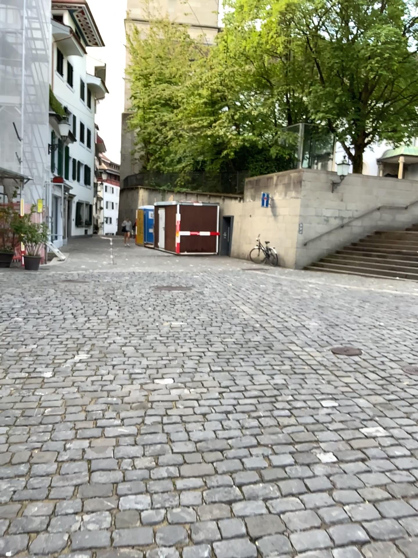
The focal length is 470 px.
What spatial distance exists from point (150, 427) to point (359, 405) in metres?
1.51

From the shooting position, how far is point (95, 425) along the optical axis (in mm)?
2984

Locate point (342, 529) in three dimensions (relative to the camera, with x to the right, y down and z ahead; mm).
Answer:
(570, 1090, 2018)

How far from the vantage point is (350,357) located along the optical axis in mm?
4605

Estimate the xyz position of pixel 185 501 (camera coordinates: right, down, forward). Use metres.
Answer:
(-0.12, 1.06, 2.20)

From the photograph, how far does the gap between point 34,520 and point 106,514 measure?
0.31 m

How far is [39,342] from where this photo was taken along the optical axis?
484 cm

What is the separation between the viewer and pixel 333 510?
84.6 inches

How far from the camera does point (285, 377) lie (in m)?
3.99

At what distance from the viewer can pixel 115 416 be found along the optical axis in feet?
10.2

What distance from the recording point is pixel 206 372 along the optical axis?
13.3 ft

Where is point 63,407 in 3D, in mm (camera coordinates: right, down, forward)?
(-1019, 904, 3242)

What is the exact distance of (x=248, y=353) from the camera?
4707mm

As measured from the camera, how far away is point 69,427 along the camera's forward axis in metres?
2.95

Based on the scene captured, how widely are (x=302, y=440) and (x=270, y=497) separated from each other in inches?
25.0

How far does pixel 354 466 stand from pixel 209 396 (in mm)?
1272
